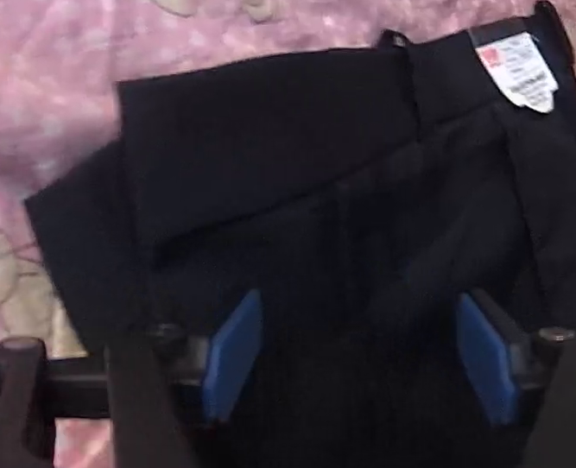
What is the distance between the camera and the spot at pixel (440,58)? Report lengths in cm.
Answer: Around 26.8 centimeters.
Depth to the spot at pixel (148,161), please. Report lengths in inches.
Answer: Around 6.3 inches.
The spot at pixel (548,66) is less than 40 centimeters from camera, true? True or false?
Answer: True.
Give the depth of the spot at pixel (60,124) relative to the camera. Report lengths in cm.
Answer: Around 14.7 centimeters.
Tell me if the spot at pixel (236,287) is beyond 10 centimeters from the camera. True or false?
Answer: True.
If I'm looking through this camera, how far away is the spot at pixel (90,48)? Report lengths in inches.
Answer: Around 6.4 inches.
